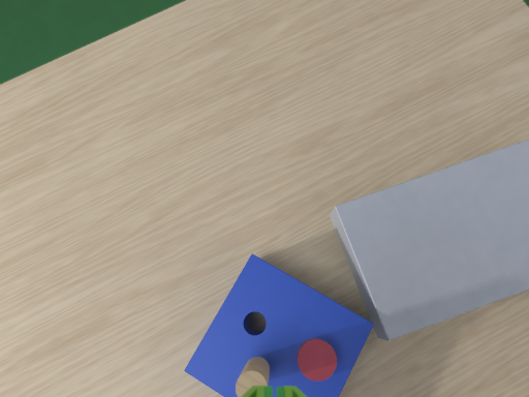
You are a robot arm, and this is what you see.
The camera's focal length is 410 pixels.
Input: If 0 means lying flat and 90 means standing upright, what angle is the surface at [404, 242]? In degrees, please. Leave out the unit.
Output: 0
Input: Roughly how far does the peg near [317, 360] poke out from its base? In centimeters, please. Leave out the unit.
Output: 1.1
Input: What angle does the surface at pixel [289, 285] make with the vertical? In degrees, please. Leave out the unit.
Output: 90
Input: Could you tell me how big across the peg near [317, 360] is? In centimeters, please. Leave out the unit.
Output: 2.4
